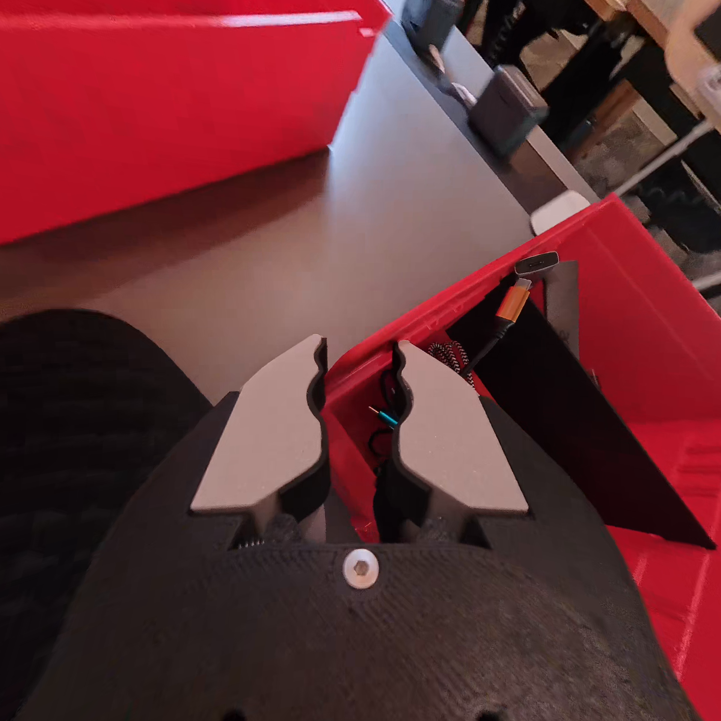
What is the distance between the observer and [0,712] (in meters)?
0.11

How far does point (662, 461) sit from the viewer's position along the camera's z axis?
24.1 cm

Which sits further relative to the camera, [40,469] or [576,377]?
[576,377]

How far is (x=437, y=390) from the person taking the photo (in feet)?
0.31

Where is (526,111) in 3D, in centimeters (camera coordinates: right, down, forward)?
(19.4, -29.0, 35.2)

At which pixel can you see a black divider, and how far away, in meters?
(566, 429), 0.219 meters

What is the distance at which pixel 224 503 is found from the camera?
64mm

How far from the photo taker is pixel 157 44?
134 millimetres

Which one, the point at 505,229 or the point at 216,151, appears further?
the point at 505,229

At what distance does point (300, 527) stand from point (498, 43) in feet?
6.26

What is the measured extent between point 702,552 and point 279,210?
14.21 inches

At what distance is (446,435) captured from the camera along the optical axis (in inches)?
3.14

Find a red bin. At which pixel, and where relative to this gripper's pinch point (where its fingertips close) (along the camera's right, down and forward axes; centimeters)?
(632, 312), offset (23.1, -3.3, 11.2)

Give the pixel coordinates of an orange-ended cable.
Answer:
(513,302)

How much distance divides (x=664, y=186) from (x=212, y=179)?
5.701 feet

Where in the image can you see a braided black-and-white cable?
(448, 355)

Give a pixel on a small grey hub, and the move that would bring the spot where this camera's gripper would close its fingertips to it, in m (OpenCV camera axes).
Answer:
(536, 261), offset (0.103, -0.049, 0.031)

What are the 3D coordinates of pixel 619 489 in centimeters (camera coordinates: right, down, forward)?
(17.7, 8.8, 20.7)

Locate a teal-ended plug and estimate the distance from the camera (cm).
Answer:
(388, 419), 19.9 cm

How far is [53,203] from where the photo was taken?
6.55 inches

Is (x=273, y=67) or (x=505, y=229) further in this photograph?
(x=505, y=229)

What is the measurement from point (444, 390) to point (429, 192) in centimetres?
30.0

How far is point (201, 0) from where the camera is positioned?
0.28 metres
